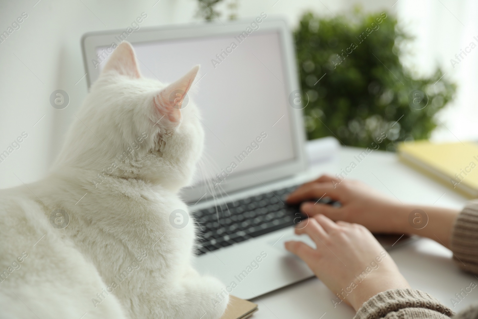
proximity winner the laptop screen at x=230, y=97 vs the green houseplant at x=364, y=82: laptop screen
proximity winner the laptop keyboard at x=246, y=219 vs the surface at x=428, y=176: laptop keyboard at x=246, y=219
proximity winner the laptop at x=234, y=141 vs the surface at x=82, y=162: surface at x=82, y=162
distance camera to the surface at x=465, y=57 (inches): 42
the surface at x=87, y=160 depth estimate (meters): 0.36
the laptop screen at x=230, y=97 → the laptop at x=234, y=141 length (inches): 2
